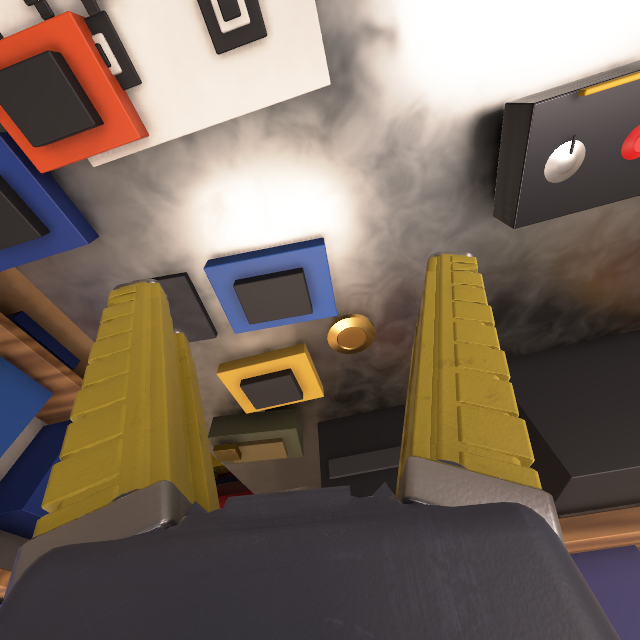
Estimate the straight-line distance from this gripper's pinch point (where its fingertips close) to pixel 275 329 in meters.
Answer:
0.387

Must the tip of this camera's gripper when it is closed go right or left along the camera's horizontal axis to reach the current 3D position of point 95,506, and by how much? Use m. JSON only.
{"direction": "left", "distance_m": 0.033}

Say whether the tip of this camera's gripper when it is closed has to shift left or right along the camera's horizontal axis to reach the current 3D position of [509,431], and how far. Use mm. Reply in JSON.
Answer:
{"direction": "right", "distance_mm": 51}

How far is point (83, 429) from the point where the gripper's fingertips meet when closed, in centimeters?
9.7

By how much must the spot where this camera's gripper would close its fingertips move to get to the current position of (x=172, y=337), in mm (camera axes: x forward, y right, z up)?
(-33, -48, -16)

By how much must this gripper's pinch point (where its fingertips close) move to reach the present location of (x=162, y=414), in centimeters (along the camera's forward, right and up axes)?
(-7.4, -3.0, -3.3)

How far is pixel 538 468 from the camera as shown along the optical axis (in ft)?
1.700

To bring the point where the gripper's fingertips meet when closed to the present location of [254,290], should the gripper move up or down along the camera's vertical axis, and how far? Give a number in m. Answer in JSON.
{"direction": "up", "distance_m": 0.034}

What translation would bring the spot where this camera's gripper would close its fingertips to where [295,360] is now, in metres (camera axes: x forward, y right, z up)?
(0.393, -0.036, -0.086)

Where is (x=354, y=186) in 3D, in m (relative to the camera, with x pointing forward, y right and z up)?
(0.382, 0.046, 0.179)

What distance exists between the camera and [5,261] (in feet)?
1.271

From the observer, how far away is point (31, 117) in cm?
28.1

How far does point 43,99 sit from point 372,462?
719mm

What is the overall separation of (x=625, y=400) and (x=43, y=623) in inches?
28.68

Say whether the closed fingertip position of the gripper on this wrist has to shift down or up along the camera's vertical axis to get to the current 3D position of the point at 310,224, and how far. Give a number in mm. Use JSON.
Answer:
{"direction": "up", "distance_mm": 128}

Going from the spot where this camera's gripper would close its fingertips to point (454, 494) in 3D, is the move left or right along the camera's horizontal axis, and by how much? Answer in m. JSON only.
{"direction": "right", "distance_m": 0.035}

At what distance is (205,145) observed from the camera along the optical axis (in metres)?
0.343

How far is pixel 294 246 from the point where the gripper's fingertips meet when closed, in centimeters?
28.6

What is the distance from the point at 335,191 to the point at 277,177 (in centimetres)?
7.8

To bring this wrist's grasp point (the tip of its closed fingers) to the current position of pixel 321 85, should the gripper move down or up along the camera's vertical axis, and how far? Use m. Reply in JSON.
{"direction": "up", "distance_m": 0.248}
